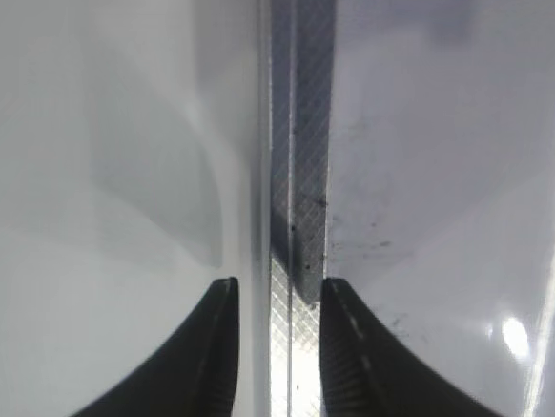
In camera coordinates, pixel (x=290, y=85) has a depth of eleven centimetres.
The frame rail at (x=296, y=167) is at a depth of twelve centimetres.
The distance between the lens and pixel (x=483, y=17) is twelve centimetres.
Measured in 3D, the distance from the frame rail at (x=296, y=167) to pixel (x=290, y=85) is two centimetres.
The depth of pixel (x=443, y=367) is fifteen centimetres.
